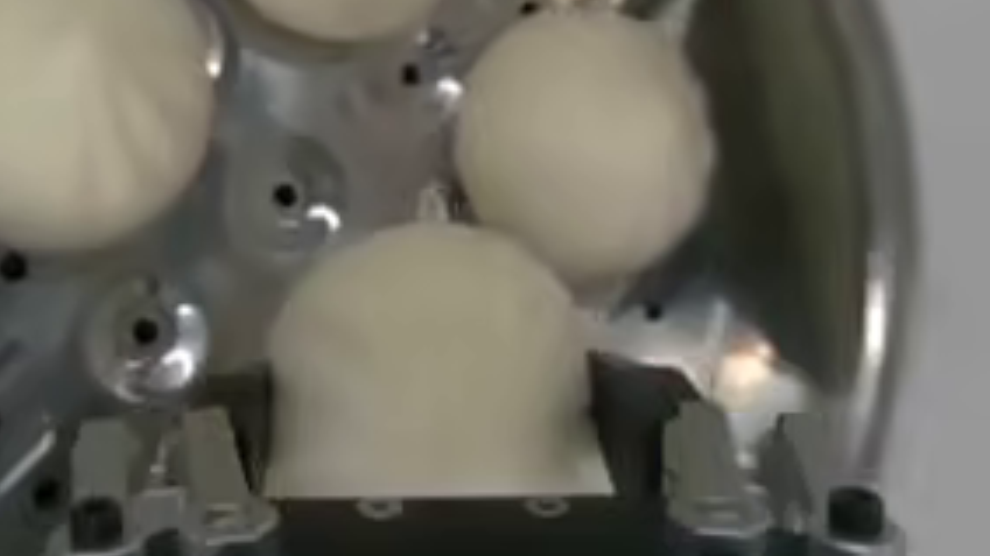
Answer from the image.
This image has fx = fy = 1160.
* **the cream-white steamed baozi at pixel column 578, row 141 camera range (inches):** 11.5
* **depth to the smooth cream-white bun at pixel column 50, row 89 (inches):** 9.9
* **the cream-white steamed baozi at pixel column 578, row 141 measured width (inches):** 2.7
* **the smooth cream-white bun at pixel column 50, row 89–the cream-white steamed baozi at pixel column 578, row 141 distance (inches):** 5.1
